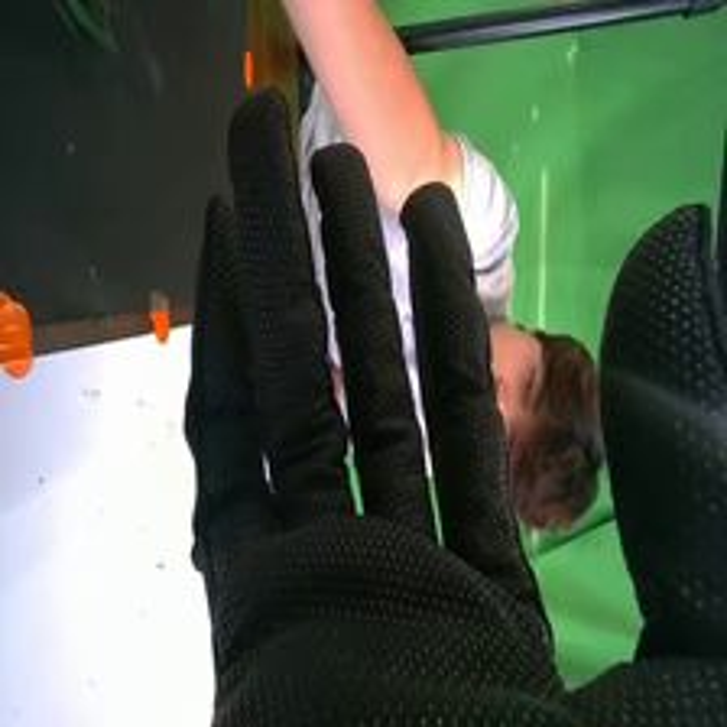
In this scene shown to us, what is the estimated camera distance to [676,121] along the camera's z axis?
1.15 meters

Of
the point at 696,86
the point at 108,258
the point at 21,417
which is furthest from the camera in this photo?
the point at 696,86

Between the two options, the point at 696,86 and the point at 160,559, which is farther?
the point at 696,86

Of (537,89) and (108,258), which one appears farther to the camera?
(537,89)

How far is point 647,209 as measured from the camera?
3.862 feet

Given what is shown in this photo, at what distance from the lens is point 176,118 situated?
0.24 meters

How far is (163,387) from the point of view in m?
0.22

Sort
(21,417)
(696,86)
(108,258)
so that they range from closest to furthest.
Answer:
(21,417), (108,258), (696,86)

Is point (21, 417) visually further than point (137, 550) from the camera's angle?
No

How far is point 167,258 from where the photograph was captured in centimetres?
22.7

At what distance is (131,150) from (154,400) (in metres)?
0.08

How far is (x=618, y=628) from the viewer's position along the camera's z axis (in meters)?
1.21

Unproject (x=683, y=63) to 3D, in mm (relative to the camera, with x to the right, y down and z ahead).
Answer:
(991, -525, 1141)

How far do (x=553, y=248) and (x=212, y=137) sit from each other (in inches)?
47.61

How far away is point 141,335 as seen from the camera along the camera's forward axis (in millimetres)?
206

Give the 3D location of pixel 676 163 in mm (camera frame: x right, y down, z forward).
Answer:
(987, -353, 1158)

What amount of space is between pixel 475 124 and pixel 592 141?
1.256 ft

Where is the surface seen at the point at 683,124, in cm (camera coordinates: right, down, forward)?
(100.0, -42.0, 115.0)

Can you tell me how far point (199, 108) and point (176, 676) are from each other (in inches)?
8.55

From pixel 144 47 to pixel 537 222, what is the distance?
1.25 m

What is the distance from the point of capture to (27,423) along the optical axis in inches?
5.85

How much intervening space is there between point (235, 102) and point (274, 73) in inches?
3.76

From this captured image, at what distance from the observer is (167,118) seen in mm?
229
